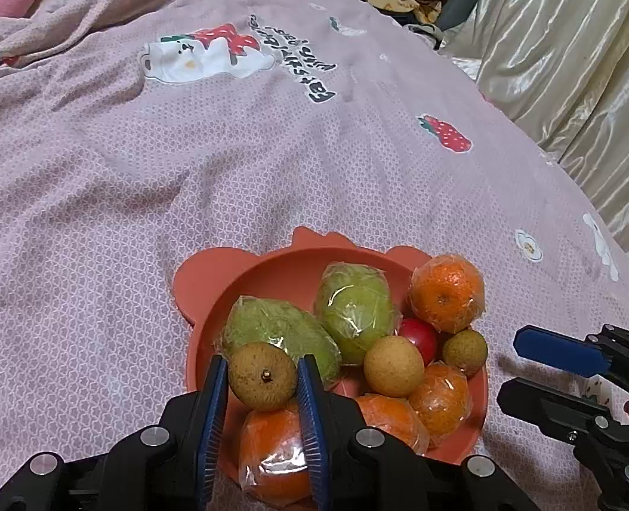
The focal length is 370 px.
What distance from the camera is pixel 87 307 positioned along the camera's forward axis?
0.451 ft

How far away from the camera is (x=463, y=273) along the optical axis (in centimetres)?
17.5

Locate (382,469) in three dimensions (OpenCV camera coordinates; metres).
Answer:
(0.016, 0.045, 0.068)

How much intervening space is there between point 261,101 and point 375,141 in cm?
9.7

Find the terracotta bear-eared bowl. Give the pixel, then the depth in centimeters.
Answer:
[200, 280], 15.9 centimeters

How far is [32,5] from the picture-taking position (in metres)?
0.356

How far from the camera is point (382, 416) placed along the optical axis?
13.3 cm

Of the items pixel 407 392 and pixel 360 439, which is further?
pixel 407 392

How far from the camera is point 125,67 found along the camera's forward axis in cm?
24.5

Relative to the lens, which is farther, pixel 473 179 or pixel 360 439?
pixel 473 179

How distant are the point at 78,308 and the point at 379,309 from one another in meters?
0.135

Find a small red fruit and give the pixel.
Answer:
(419, 338)

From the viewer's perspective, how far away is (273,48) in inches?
14.81

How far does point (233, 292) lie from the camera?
0.162m

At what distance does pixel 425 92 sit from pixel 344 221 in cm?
30.0

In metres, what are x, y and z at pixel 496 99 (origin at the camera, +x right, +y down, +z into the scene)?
(0.720, -0.602, 1.215)

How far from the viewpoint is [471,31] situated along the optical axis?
134.1 cm

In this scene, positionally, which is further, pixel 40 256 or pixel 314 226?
pixel 314 226

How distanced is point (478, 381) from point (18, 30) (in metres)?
0.503
